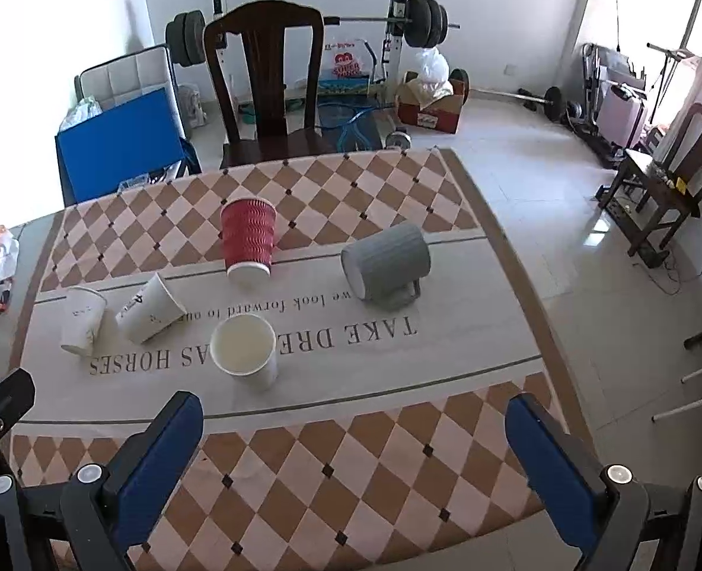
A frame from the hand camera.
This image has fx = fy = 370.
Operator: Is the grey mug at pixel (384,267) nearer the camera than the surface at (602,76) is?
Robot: Yes
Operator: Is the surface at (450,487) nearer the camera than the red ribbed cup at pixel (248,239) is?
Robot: Yes
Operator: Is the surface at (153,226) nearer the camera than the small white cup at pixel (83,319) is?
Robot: No
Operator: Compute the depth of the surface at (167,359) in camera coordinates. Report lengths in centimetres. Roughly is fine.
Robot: 46 cm
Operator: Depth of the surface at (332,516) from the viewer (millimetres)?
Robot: 357 mm
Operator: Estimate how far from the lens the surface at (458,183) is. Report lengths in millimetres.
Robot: 687 mm
